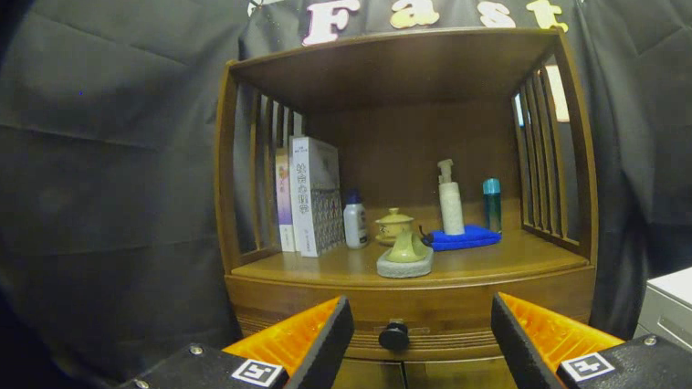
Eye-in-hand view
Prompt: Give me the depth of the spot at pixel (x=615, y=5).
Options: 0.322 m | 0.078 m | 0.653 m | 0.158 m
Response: 0.653 m

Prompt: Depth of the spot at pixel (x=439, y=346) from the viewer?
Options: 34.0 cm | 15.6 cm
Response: 34.0 cm

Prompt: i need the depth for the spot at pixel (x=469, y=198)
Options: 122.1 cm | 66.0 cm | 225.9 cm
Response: 66.0 cm

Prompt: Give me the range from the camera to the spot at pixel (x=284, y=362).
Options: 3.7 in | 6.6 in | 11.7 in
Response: 3.7 in

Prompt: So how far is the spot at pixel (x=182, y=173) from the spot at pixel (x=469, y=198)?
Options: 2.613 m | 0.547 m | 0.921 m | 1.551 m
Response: 0.921 m

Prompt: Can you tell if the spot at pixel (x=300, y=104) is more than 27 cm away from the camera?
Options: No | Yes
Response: Yes

